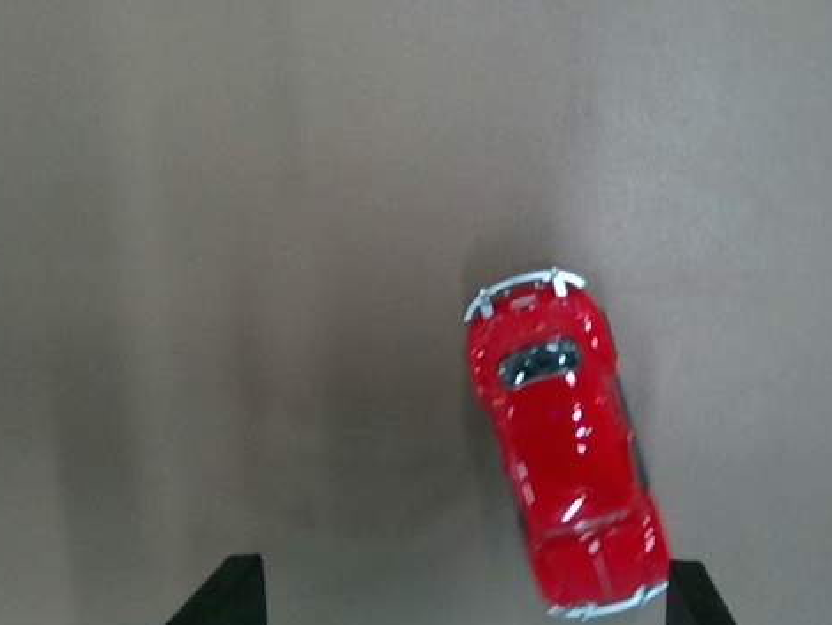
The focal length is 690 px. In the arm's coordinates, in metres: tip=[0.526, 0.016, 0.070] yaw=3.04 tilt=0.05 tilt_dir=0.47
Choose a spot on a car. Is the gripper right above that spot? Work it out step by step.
Car: pixel (563, 459)
Where the gripper would land: (493, 469)
Gap right in the picture ≈ 0.024 m
Gap up in the picture ≈ 0.015 m
Picture right, in the arm's axes = (cos(yaw), sin(yaw)) = (cos(3.04), sin(3.04)) = (-0.995, 0.101)
Picture up, in the arm's axes = (-sin(yaw), cos(yaw)) = (-0.101, -0.995)
Move = gap right × picture right + gap up × picture up = 0.024 × (-0.995, 0.101) + 0.015 × (-0.101, -0.995) = (-0.025, -0.013) m
Goal = tip + move = (0.526, 0.016) + (-0.025, -0.013) = (0.501, 0.003) m
Length of the move = √((-0.025)² + (-0.013)²) = 0.028 m
Lined up (within 0.02 m)? 0.028 ≥ 0.02, so no
